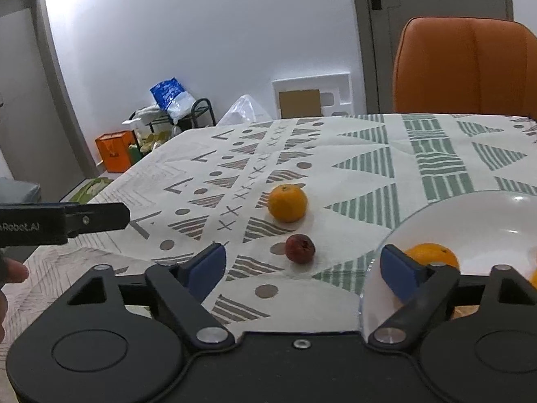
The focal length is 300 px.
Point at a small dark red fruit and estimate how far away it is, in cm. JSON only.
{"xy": [299, 248], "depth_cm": 23.7}
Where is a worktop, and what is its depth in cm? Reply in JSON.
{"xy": [375, 158], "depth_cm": 36.2}
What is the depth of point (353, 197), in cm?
30.7
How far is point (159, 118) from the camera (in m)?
1.896
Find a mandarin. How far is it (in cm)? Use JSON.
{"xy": [287, 202], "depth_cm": 28.2}
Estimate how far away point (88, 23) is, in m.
1.761
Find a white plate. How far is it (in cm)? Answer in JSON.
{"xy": [497, 208], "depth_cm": 20.8}
